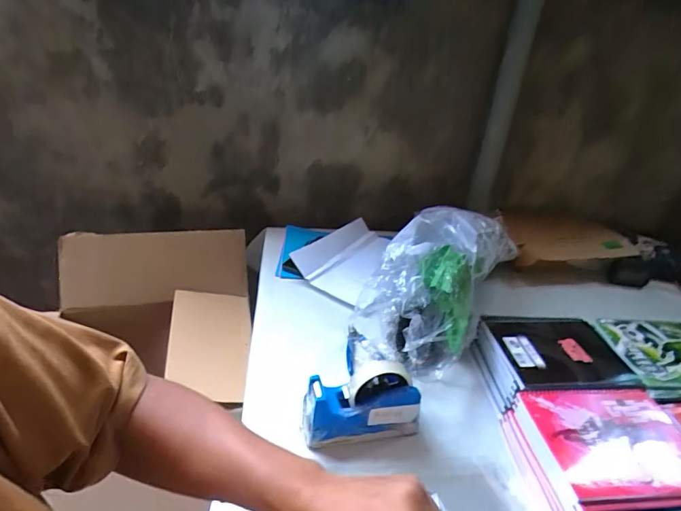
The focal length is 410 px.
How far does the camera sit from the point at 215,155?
1068 mm

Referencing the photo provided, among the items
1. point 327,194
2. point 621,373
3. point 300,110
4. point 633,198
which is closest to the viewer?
point 621,373

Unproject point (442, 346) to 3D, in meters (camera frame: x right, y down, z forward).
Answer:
(0.165, 0.148, 0.672)

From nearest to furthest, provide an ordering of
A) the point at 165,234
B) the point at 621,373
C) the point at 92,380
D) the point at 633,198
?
the point at 92,380 → the point at 621,373 → the point at 165,234 → the point at 633,198

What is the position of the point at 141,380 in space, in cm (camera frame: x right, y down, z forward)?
(-15.8, 10.0, 33.0)

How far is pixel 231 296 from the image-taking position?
995mm

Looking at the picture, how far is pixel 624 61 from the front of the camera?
1063 mm

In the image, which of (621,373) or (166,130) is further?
(166,130)

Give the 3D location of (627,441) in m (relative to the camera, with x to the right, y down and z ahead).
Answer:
(0.371, 0.240, 0.536)

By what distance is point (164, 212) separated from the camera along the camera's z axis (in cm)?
114.8

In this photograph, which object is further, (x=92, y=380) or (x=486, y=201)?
(x=486, y=201)

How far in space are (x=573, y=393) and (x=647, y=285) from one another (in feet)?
1.88

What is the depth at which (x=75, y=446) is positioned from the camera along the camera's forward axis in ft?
0.88

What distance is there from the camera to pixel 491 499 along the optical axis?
0.53 meters

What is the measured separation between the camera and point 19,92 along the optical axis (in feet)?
3.23

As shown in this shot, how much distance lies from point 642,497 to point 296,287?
638 mm

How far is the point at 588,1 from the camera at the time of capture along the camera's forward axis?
3.167ft

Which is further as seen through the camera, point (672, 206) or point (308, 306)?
point (672, 206)

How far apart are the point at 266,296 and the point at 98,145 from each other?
59.7 centimetres

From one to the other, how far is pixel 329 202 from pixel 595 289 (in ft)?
2.33

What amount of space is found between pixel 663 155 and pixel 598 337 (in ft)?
2.85

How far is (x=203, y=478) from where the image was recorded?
0.29 m

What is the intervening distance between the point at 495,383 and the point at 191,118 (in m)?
0.88
